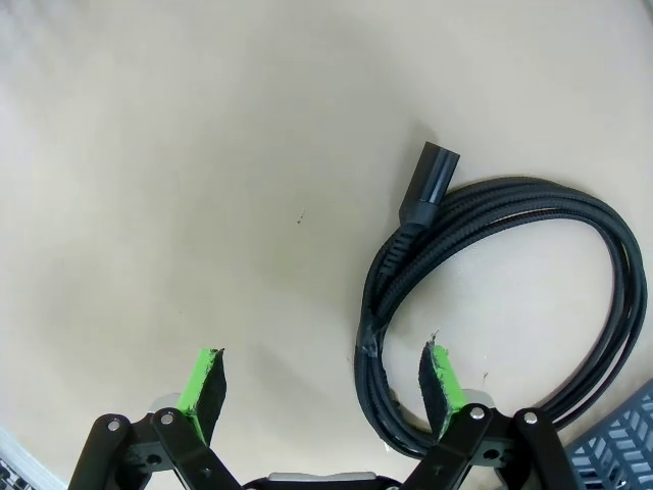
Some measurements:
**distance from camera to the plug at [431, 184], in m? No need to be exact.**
0.13 meters

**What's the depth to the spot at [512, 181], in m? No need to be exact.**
0.14 meters

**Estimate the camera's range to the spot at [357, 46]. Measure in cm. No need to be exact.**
13 centimeters

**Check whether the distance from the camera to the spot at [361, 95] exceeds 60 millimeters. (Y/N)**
Y

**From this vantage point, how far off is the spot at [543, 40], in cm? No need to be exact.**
12 centimeters

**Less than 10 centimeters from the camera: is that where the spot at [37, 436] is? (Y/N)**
N

